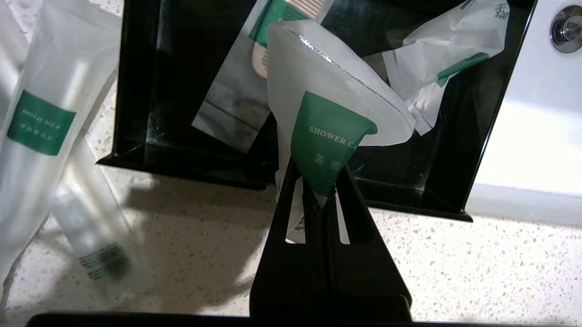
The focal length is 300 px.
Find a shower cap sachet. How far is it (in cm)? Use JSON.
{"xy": [334, 114], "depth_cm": 9.5}
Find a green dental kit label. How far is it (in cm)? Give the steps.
Location: (43, 122)
Opposite edges: (29, 148), (49, 102)
Apparent size = √((49 − 29)² + (148 − 102)²) = 50 px
Real size ≈ 2.8 cm
Depth = focal length × real size ÷ apparent size = 300 × 2.8 ÷ 50 = 16.8 cm
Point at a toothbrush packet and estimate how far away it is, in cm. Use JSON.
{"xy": [241, 91], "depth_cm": 18.3}
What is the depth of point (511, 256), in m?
0.251
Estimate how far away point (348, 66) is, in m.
0.096
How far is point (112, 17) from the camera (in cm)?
16.9
